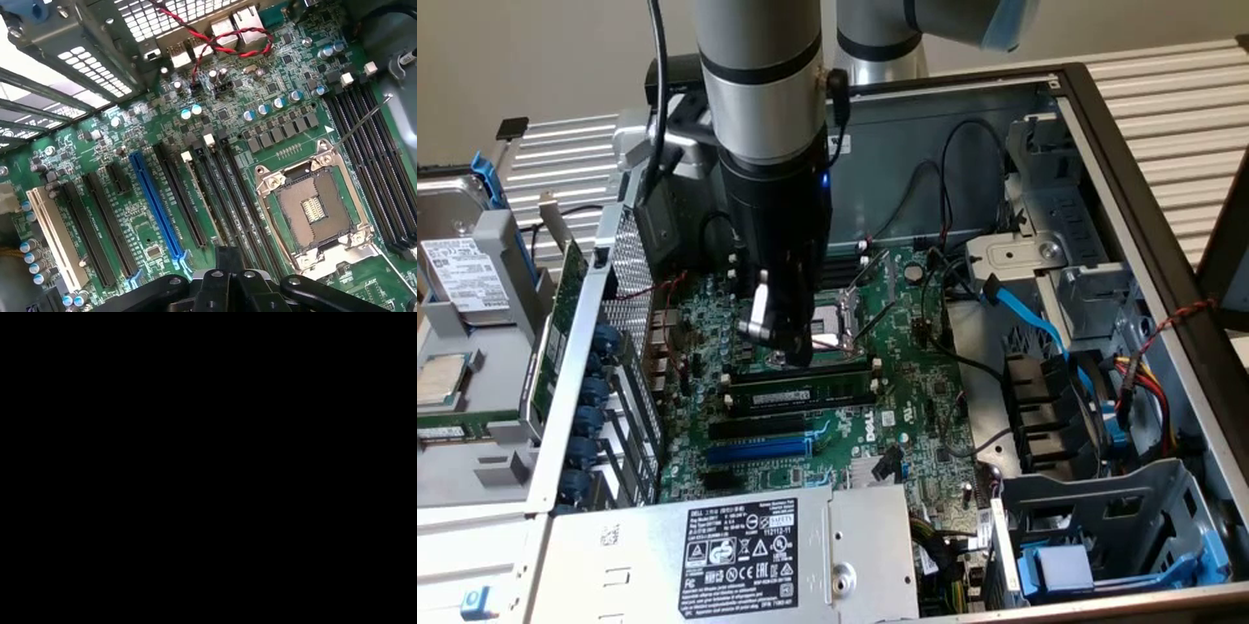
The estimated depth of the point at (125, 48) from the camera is 16.7 cm.
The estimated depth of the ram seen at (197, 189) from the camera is 21.0 cm.
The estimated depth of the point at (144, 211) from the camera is 21.1 cm.
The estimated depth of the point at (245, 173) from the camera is 21.1 cm.
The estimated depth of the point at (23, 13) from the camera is 9.2 cm.
